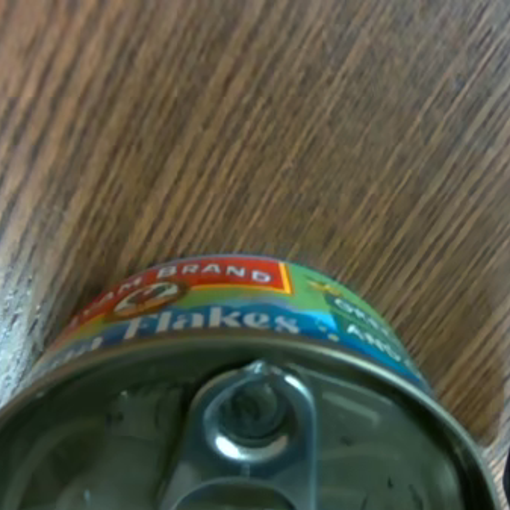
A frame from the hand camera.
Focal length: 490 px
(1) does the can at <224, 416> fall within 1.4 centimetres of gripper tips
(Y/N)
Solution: N
